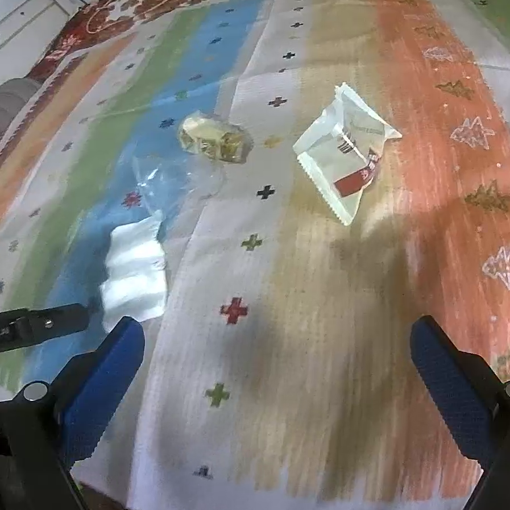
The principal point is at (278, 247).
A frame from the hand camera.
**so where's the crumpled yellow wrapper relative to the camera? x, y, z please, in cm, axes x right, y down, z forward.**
(-5.9, -8.5, 32.5)

